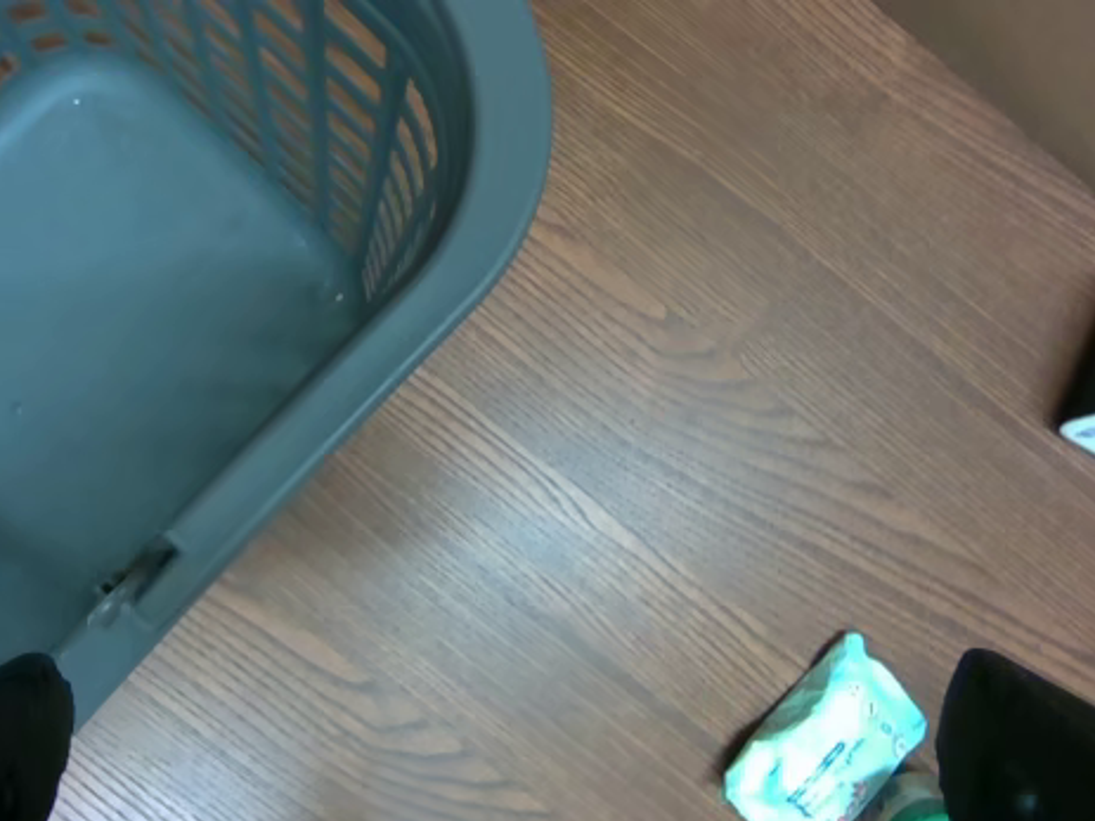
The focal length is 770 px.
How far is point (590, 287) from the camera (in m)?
0.47
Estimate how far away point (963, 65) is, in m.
0.51
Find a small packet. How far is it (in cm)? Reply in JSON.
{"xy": [824, 753], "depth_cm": 44.6}
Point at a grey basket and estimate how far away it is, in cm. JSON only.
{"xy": [121, 223], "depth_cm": 43.6}
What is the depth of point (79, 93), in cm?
43.5
